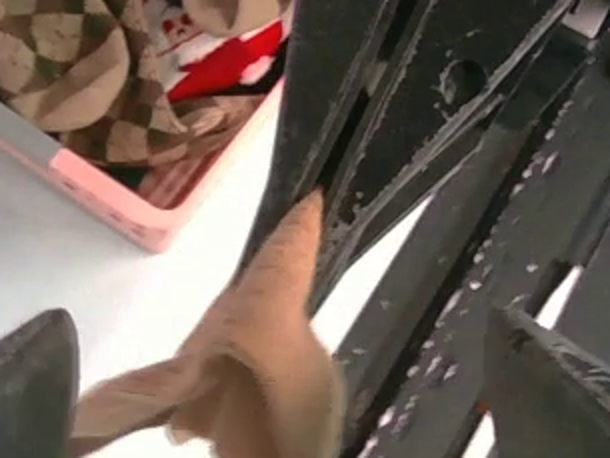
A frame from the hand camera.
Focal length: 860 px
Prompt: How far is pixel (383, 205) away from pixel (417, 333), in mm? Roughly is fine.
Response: 320 millimeters

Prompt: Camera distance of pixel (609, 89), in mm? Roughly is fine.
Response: 563 millimeters

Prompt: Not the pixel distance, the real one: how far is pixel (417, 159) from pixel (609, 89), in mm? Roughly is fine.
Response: 442 millimeters

